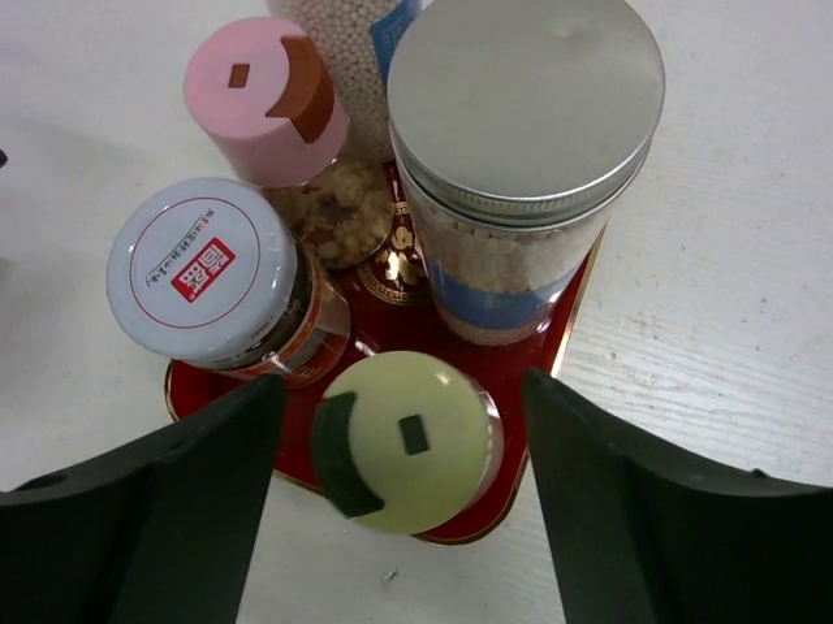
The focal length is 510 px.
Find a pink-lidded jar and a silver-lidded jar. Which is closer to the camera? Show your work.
Pink-lidded jar: at (262, 96), depth ≈ 16.1 cm
Silver-lidded jar: at (525, 100), depth ≈ 10.5 cm
Comparison: 10.5 < 16.1
Closer: silver-lidded jar
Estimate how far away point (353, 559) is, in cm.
22.8
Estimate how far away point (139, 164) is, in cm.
29.0
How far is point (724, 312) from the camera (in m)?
0.238
